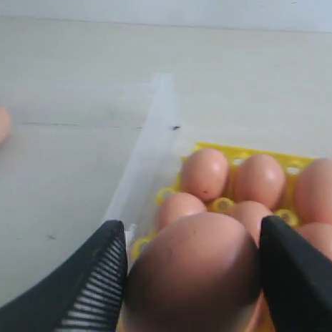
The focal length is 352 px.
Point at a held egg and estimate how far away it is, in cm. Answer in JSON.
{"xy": [195, 282], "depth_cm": 9.6}
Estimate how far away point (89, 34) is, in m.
0.58
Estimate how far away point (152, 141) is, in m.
0.34
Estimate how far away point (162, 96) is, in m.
0.36
